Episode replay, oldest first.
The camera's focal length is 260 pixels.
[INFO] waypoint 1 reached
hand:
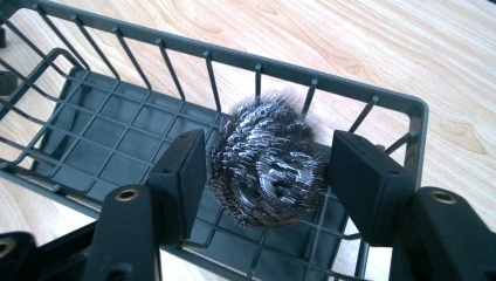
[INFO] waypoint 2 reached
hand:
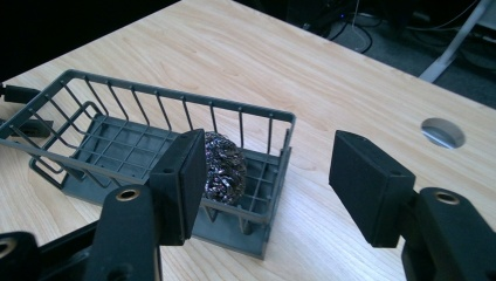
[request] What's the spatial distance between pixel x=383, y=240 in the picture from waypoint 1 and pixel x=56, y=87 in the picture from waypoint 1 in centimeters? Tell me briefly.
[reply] About 29.7 cm.
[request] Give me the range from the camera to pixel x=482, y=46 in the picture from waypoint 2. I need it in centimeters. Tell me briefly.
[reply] 148.6 cm from the camera.
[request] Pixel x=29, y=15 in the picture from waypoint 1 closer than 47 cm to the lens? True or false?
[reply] True
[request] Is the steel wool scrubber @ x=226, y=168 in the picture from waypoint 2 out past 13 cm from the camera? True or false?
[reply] True
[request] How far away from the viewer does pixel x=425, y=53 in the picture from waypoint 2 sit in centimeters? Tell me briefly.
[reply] It's 145.7 cm away.
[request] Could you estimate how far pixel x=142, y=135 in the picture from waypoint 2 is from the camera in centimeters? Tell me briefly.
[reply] 27.2 cm, roughly.
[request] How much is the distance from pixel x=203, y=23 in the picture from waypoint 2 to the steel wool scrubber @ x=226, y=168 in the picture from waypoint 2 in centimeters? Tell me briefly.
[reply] About 40.1 cm apart.
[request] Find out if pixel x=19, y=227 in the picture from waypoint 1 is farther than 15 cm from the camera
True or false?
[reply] True
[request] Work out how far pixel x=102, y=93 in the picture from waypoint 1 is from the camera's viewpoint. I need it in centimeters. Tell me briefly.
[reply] That's 19.2 cm.
